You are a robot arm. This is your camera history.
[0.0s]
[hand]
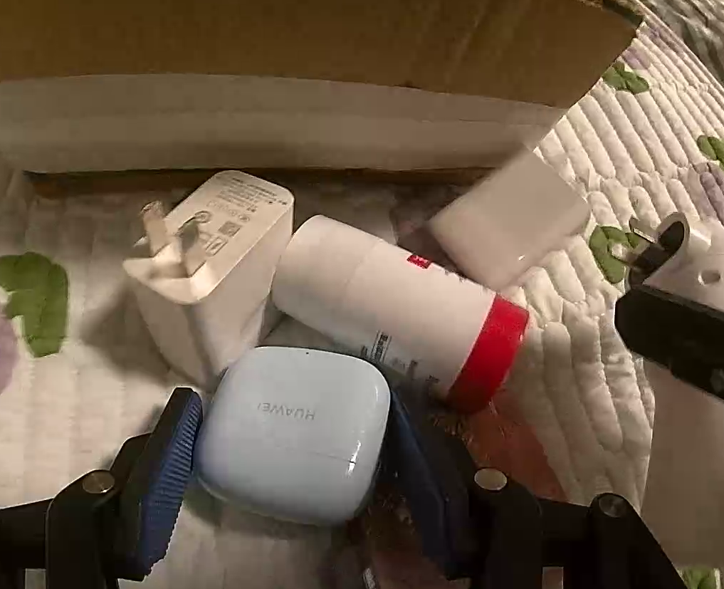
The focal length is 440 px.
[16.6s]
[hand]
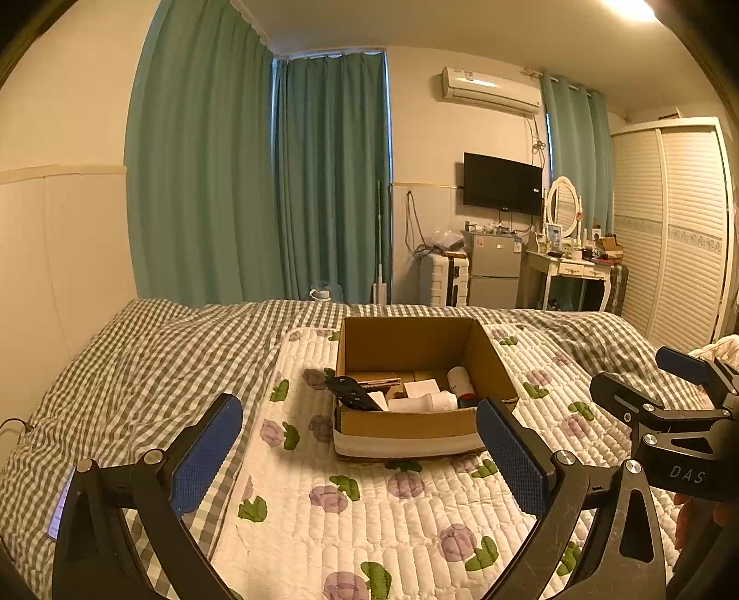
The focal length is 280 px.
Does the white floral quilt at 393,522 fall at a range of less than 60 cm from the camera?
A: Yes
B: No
A: Yes

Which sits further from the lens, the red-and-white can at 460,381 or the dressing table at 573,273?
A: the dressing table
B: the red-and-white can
A: the dressing table

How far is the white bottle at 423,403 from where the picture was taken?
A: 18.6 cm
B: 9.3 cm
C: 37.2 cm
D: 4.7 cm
C: 37.2 cm

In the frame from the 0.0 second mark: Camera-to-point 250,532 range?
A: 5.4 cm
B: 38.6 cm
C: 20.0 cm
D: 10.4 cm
D: 10.4 cm

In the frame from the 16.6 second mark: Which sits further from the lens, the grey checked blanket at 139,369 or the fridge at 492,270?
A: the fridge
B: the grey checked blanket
A: the fridge

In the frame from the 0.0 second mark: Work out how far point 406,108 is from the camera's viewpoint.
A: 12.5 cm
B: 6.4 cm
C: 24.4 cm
A: 12.5 cm

